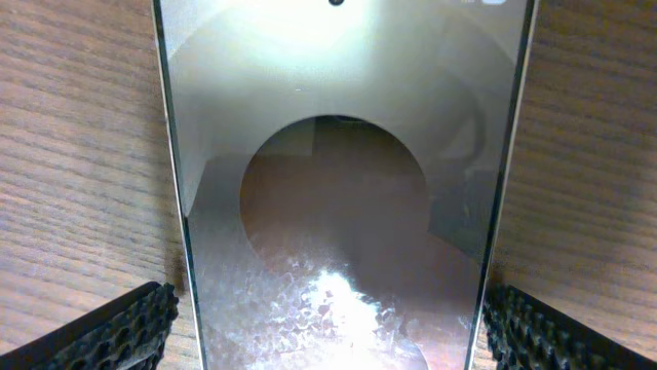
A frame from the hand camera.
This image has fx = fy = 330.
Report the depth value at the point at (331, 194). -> It's about 9 cm away.
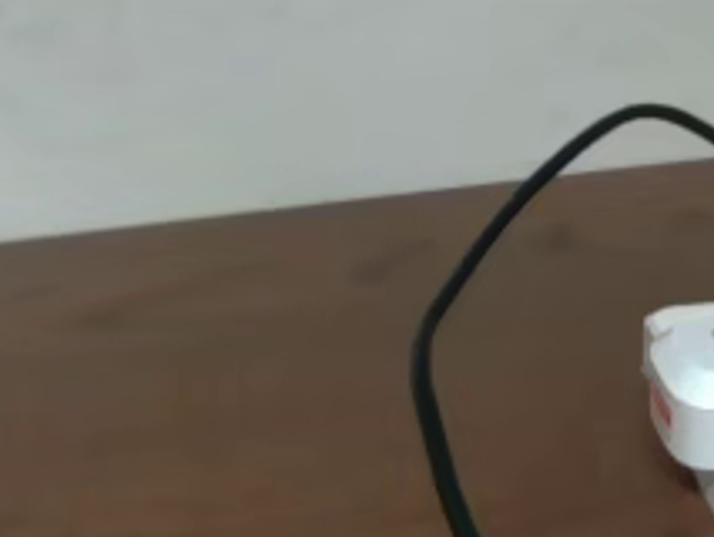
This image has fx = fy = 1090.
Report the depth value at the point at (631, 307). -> It's about 49 cm away.
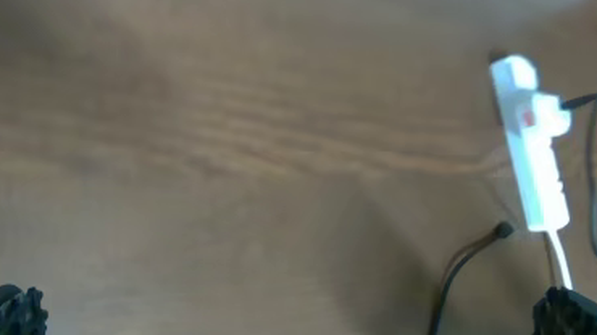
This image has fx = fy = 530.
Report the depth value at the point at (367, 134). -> It's about 48 cm away.
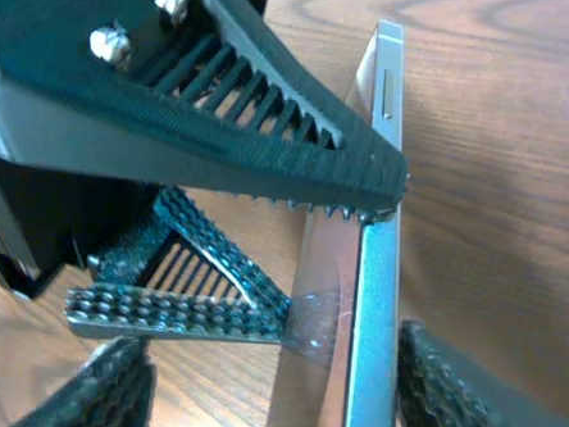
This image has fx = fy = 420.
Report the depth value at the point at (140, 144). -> It's about 7 cm away.
